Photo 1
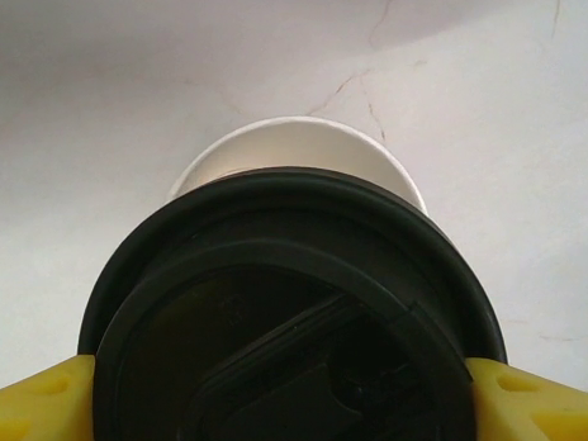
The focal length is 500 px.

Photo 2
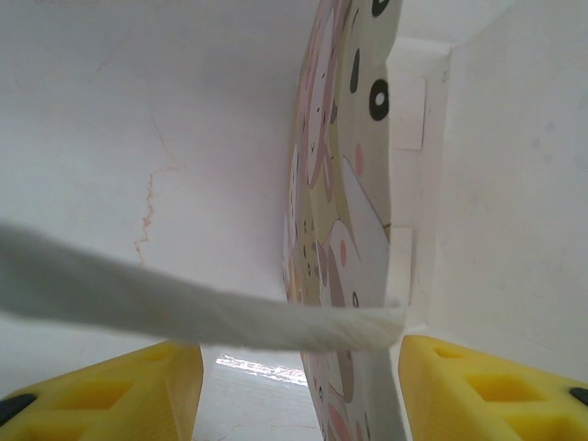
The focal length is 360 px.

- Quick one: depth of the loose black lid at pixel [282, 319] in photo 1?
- about 8.6 centimetres
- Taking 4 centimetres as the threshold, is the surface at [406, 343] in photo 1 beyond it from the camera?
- yes
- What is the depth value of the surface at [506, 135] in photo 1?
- about 28.8 centimetres
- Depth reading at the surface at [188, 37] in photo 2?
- about 31.2 centimetres
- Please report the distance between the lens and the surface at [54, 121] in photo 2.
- about 30.6 centimetres
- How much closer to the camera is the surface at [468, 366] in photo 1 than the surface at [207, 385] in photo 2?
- 22.4 centimetres
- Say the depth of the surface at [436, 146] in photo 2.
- about 32.5 centimetres
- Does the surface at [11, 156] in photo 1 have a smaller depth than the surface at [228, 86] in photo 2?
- yes
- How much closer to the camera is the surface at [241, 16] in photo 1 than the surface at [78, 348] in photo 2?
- 5.8 centimetres
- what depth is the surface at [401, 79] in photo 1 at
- about 27.1 centimetres
